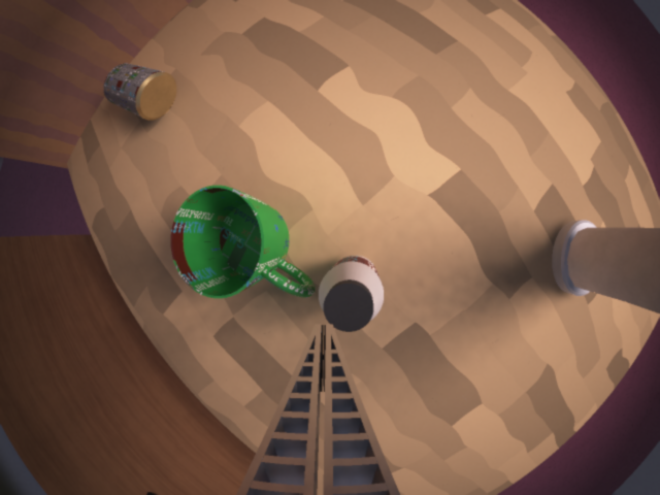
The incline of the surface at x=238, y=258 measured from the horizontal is 0°.
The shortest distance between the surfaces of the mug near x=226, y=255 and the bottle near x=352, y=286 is 0.3 inches.
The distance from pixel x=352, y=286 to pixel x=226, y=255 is 6.7 inches.
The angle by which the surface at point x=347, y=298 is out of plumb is 90°.
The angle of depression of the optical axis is 82°.
